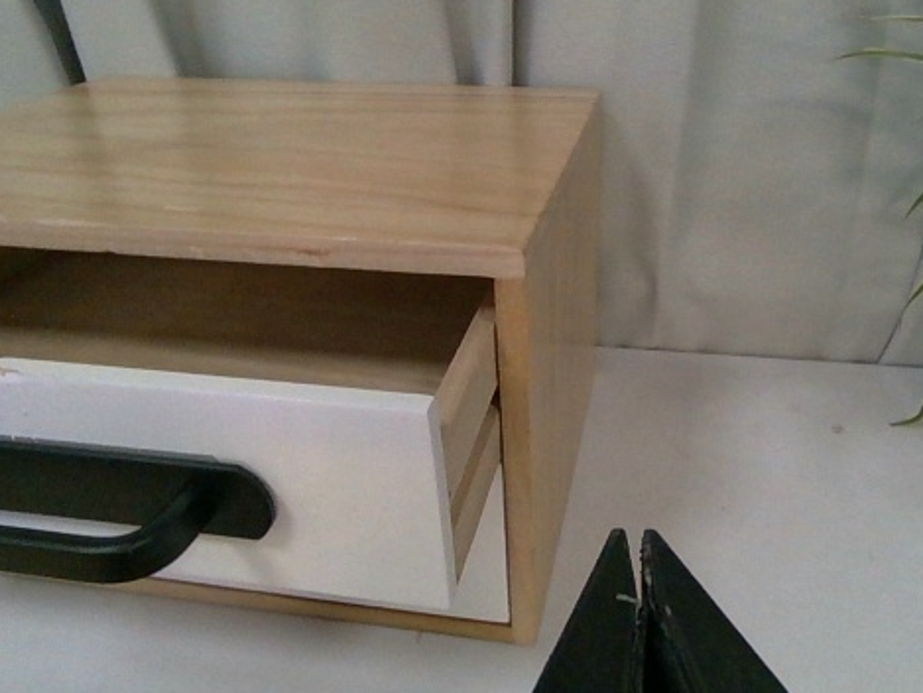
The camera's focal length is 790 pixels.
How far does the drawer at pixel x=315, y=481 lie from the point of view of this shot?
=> 233 millimetres
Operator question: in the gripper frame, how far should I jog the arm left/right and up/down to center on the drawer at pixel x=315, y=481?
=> left 78 millimetres, then down 75 millimetres
